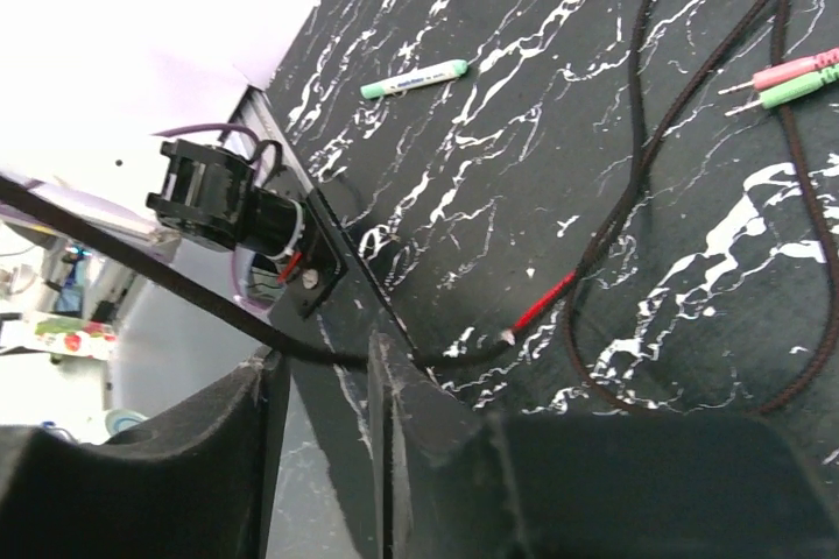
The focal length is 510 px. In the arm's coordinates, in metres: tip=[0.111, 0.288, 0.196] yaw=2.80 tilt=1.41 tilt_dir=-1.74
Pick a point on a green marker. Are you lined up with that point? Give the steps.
Green marker: at (452, 69)
Spot straight below the gripper: (601, 420)
Error right in the picture ≈ -0.045 m
Error up in the picture ≈ 0.282 m
Picture right, in the arm's axes = (cos(yaw), sin(yaw)) = (cos(2.80), sin(2.80)) = (-0.942, 0.335)
Picture up, in the arm's axes = (-sin(yaw), cos(yaw)) = (-0.335, -0.942)
Move = error right × picture right + error up × picture up = -0.045 × (-0.942, 0.335) + 0.282 × (-0.335, -0.942) = (-0.052, -0.281) m
Target = tip + move = (0.111, 0.288) + (-0.052, -0.281) = (0.059, 0.007) m
Length of the move = √((-0.052)² + (-0.281)²) = 0.286 m
Lined up (within 0.02 m)? 0.286 ≥ 0.02, so no
